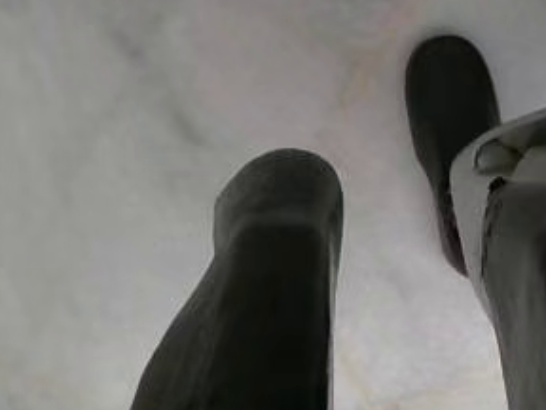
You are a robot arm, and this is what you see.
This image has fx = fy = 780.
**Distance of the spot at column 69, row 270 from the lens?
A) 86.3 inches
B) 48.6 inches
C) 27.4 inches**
C)

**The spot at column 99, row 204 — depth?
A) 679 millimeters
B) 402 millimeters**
A)

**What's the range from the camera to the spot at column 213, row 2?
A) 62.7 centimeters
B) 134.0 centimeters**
A)

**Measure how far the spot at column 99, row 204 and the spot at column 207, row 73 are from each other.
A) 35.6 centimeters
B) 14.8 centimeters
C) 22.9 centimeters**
B)

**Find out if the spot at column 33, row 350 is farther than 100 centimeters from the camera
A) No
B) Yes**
A)

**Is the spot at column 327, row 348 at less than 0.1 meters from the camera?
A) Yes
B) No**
A)

